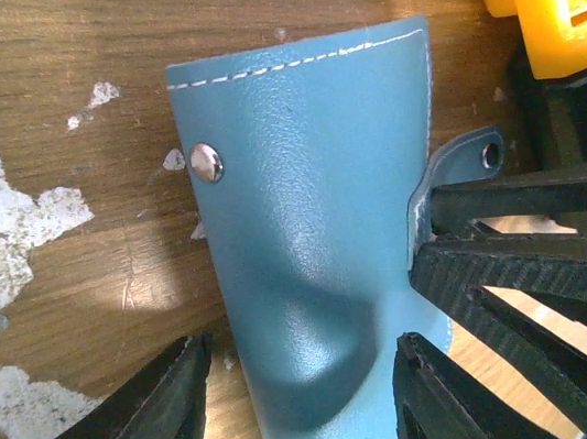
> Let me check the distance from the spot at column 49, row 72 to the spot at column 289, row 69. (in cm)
4
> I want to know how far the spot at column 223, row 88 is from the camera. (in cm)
7
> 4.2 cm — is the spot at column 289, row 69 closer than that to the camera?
No.
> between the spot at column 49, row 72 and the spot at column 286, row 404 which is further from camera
spot at column 286, row 404
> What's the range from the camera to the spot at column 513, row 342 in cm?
11
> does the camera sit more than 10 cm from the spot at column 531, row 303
Yes.
